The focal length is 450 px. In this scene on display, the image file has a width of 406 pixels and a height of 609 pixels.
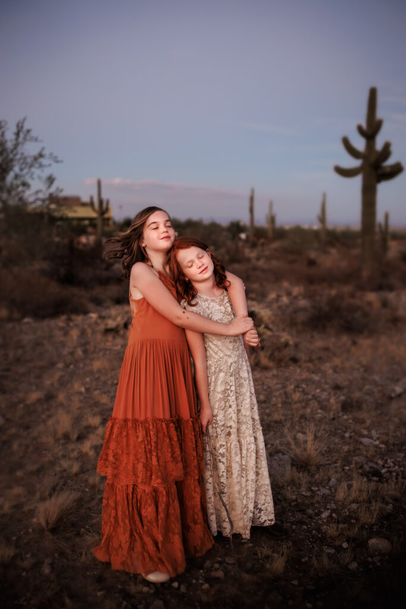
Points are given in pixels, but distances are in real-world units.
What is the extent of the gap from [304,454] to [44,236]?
993 centimetres

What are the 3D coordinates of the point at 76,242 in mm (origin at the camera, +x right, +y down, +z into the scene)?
(-3566, -1733, 12555)

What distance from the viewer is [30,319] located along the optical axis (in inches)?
335

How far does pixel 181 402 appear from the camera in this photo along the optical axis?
2340 millimetres

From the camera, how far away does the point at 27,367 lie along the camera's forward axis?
6.36m

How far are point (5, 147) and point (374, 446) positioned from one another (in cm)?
1028

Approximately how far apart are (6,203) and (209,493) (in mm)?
10231

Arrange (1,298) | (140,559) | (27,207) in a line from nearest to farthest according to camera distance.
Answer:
1. (140,559)
2. (1,298)
3. (27,207)

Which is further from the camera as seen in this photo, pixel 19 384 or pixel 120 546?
pixel 19 384

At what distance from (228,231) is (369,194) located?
13.5 meters

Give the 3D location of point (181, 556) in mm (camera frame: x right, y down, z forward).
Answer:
(-112, 1321, 2334)

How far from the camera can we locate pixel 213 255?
2.60 meters

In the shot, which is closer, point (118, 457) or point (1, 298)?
point (118, 457)

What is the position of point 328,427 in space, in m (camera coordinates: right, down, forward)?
(1.23, 1.21, 4.38)

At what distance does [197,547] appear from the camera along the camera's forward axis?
2.47 metres

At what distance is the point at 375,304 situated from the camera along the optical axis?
970 cm

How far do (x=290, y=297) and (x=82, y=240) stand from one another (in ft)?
27.0

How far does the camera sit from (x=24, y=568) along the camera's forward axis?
259 centimetres

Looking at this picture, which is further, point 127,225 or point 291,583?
point 127,225

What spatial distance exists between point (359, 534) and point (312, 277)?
34.5 feet

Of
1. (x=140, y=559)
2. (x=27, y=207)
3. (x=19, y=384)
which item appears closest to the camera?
(x=140, y=559)

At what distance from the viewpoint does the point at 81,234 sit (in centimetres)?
1973

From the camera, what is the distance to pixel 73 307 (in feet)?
30.1
